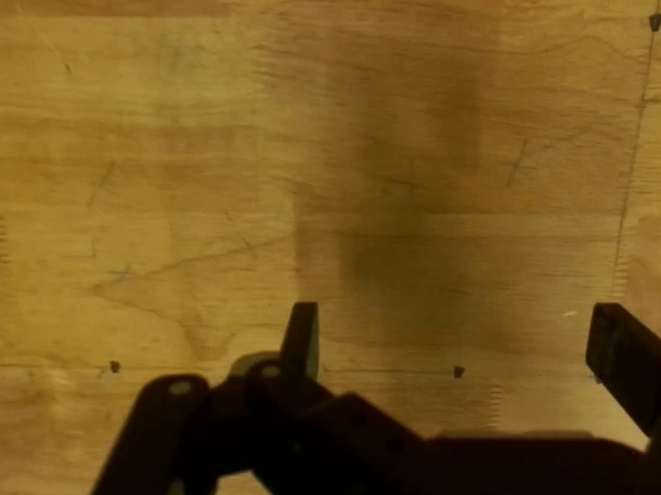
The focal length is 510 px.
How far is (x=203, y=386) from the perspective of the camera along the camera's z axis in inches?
4.28

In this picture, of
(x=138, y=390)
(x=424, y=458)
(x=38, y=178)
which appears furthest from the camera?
(x=138, y=390)

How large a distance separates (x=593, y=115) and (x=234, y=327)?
17.6 cm

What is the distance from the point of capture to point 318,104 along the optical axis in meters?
0.20

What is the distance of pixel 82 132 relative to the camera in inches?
8.39

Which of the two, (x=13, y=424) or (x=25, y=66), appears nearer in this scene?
(x=25, y=66)

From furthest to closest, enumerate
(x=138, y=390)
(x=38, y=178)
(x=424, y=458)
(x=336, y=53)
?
(x=138, y=390), (x=38, y=178), (x=336, y=53), (x=424, y=458)

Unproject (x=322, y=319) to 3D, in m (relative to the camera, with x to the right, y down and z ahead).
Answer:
(-0.003, 0.032, 0.229)

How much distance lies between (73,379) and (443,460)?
0.22 m

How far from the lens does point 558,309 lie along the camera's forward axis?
22.0 centimetres

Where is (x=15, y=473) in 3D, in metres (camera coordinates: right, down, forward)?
(-0.157, 0.113, 0.263)

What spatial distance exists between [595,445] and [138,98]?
19.6cm

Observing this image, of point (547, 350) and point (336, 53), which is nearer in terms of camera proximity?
point (336, 53)

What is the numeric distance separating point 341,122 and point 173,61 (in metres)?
0.07

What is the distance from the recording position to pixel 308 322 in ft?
0.46

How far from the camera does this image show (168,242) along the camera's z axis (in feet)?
0.73

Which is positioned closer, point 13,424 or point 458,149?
point 458,149

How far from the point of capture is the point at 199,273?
227mm

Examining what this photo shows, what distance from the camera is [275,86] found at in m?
0.20

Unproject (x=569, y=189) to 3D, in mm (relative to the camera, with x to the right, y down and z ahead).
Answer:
(99, -24, 205)

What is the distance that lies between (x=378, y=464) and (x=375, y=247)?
144 mm

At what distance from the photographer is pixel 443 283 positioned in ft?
0.72

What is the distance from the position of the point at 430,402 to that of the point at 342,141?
127 mm
